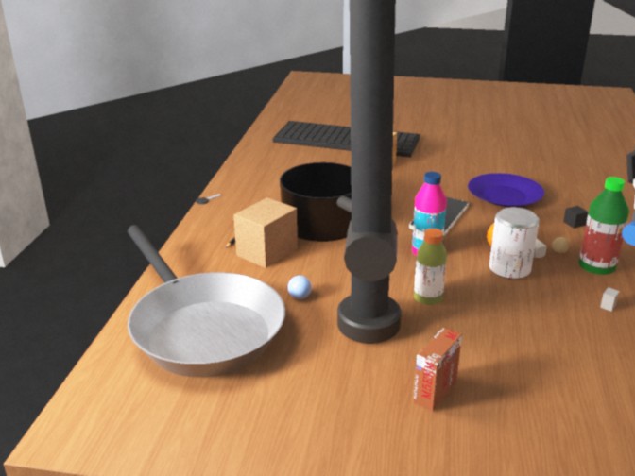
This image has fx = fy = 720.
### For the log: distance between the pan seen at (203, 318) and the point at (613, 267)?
0.73 m

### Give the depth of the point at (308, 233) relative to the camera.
1.39 m

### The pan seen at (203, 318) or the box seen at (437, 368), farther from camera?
the pan

